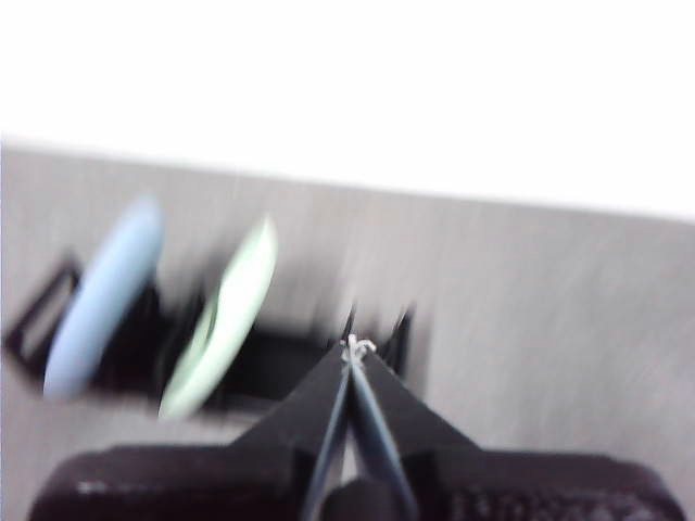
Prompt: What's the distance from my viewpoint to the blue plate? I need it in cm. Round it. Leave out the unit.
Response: 42

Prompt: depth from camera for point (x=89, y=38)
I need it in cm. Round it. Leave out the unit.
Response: 70

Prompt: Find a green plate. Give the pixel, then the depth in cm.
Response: (x=223, y=319), 39 cm

